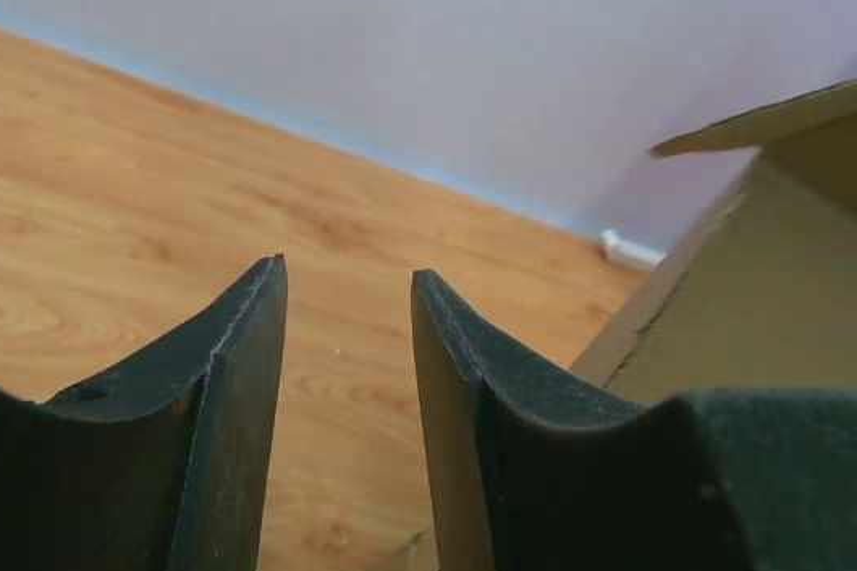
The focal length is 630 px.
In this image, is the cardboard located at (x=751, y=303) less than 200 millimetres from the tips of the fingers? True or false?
true

